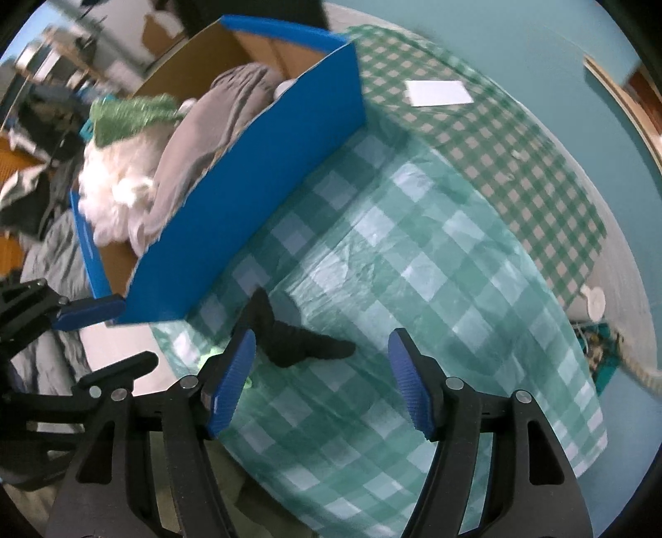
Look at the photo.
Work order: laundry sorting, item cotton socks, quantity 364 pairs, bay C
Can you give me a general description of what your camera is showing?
I see a table covered with green and white checked cloths, with a dark sock-like item lying in the middle. A blue box holding soft fabric items sits towards the upper left, and a small white piece of paper or card lies near the top. Black gripper parts with blue pads reach in from the bottom and left, and there is clutter in the background on the left.
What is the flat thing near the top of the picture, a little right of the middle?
It is a white rectangular piece of paper or card.
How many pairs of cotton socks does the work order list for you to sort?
364 pairs
Less than 28 centimeters from the camera: is that where the blue-rimmed cardboard box at (256, 198) is? Return a boolean.
true
Out of the point at (440, 91) and the point at (356, 366), which is closer in? Answer in a sentence.
Of the point at (440, 91) and the point at (356, 366), the lower depth value goes to the point at (356, 366).
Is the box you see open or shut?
It is open, with its contents showing.
